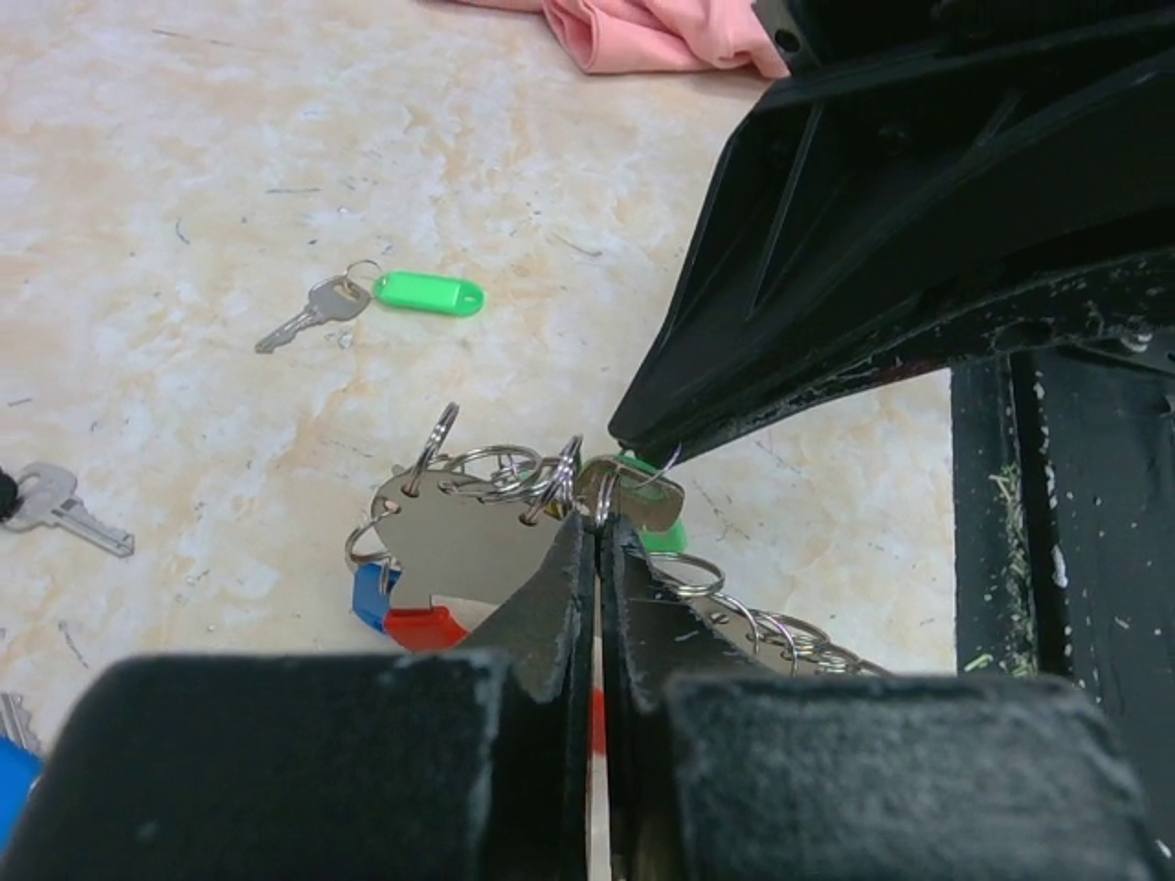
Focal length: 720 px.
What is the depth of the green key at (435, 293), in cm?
32.0
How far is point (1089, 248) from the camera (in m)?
0.112
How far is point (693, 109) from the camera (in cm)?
43.7
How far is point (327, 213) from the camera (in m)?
0.345
